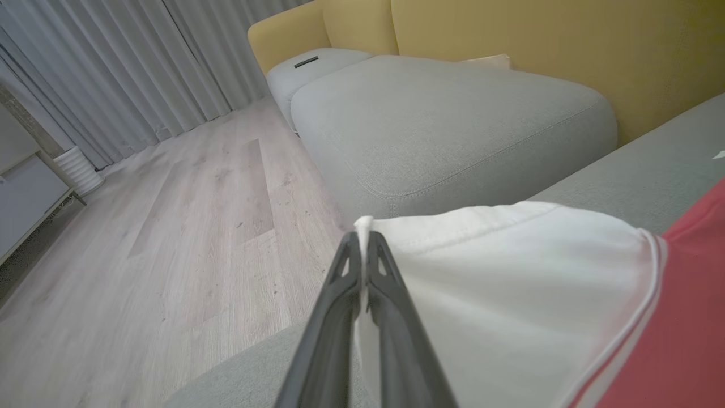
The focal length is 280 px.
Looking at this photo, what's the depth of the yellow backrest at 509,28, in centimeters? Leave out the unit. 73.7
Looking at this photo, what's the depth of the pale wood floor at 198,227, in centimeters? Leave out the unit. 129.9
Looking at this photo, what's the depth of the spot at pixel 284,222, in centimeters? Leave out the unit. 111.8
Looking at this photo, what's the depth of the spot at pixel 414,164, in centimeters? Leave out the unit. 50.6
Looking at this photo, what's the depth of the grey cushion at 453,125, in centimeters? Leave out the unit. 55.2
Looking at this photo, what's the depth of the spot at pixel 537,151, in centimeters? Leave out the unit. 50.0
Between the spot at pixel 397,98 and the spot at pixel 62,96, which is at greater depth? spot at pixel 62,96
